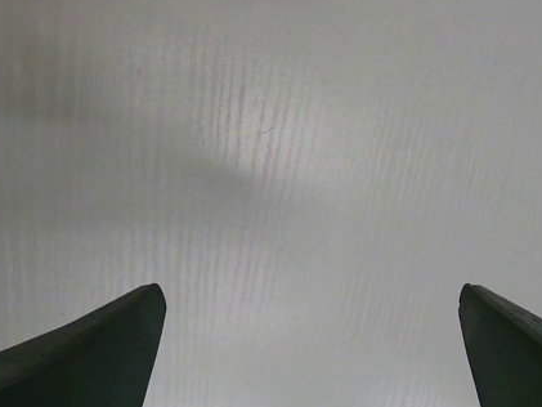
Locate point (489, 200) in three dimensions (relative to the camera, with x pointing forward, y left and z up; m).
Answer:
(0.261, -0.115, 0.002)

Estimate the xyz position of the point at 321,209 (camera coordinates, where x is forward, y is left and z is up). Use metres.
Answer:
(0.227, -0.022, -0.003)

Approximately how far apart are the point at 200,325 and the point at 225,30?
0.398 ft

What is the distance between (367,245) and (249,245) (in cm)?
6.0

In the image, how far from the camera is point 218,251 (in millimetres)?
215

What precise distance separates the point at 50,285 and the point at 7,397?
0.413 ft

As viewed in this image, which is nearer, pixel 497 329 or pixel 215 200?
pixel 497 329

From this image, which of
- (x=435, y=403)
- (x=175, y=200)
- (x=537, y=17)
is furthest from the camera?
(x=435, y=403)

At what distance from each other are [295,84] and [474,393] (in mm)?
219

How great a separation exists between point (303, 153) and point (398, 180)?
5.2 cm

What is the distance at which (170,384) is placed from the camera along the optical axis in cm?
22.3

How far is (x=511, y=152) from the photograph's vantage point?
258mm

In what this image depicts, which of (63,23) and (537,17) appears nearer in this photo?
(63,23)

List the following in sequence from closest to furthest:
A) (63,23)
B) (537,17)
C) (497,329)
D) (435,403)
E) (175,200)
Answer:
(497,329), (63,23), (175,200), (537,17), (435,403)

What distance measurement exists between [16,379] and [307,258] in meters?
0.159

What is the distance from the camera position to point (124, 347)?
0.122m

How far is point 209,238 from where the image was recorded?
8.37 inches

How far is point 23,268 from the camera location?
7.52 inches

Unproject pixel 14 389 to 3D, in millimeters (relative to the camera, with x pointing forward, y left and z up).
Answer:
(80, 40, -29)

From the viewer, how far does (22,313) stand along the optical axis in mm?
195

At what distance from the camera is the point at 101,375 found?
109 mm

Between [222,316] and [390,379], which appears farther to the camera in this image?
[390,379]

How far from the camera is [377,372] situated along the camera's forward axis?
0.263 metres
